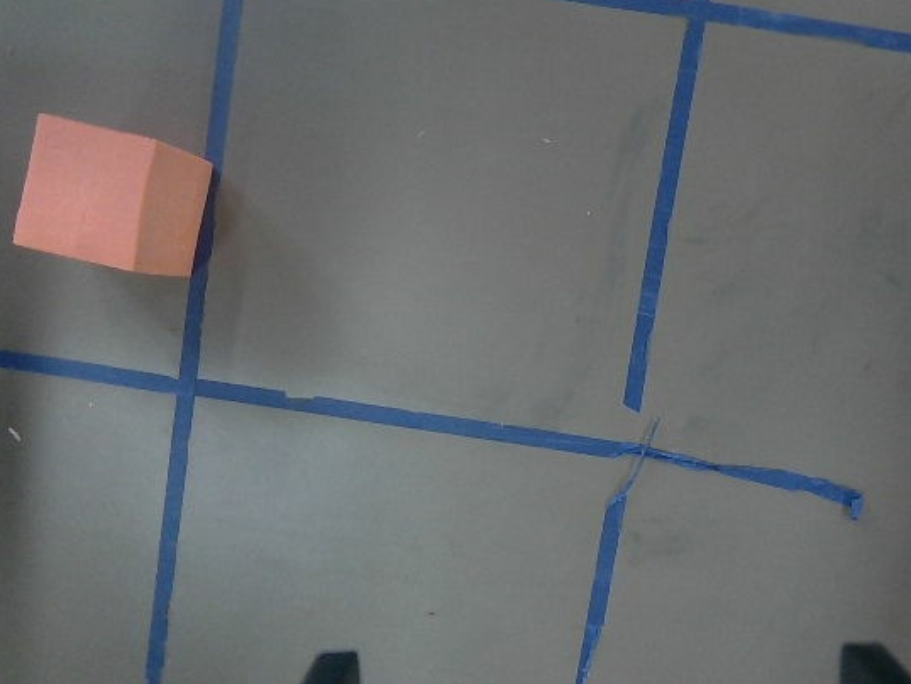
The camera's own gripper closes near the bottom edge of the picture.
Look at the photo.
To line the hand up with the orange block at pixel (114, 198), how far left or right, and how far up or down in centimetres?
left: 20.9 and up: 12.1
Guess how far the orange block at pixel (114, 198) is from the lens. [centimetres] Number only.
36.2
